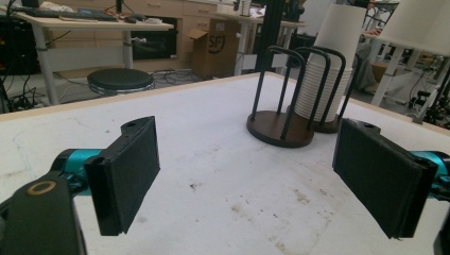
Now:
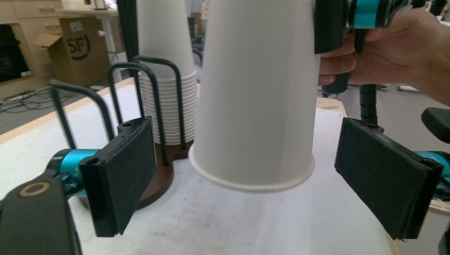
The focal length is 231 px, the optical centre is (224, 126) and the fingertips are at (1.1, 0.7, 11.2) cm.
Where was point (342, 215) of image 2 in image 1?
out of view
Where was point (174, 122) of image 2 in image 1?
[324, 103]
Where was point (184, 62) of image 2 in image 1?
[350, 57]
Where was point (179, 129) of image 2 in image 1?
[325, 109]
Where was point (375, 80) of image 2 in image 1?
out of view
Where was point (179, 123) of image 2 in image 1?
[327, 105]
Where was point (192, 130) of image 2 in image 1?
[333, 113]
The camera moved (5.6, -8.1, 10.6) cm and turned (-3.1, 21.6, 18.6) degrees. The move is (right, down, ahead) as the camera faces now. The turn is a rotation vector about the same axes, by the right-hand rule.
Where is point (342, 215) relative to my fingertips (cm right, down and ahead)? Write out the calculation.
Match in image 1: out of view, so can't triangulate
Depth ≈ 23.1 cm
Right of the camera ≈ 12.0 cm
Down from the camera ≈ 9.0 cm
Offset = (right, down, depth) − fingertips = (12.0, 9.0, 23.1) − (1.1, 0.7, 11.2) = (10.9, 8.3, 11.9) cm
Between the fingers? no
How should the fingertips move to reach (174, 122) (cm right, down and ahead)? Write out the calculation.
Match in image 1: (324, 103)
Lens distortion: small
With the camera's turn undone = (324, 103) rotated by (3.1, -21.6, -18.6) degrees = (220, 77)
Parallax in x = 220 − 174 = 46 px
Pixels from centre = 220 − 224 = -4 px
Depth = (focal length × move right − pixels from centre × move ahead) ÷ parallax = (231 × 5.6 − (-4) × 10.6) ÷ 46 = (1293.6 − (-42.4)) ÷ 46 = 1336 ÷ 46 = 29.0 cm
Right of the camera = (x − centre x) × depth ÷ focal length = (174 − 224) × 29.0 ÷ 231 = -6.3 cm
Down from the camera = (y − centre y) × depth ÷ focal length = (122 − 126) × 29.0 ÷ 231 = -0.5 cm
Offset = (right, down, depth) − fingertips = (-6.3, -0.5, 29.0) − (1.1, 0.7, 11.2) = (-7.4, -1.2, 17.8) cm
Between the fingers? no
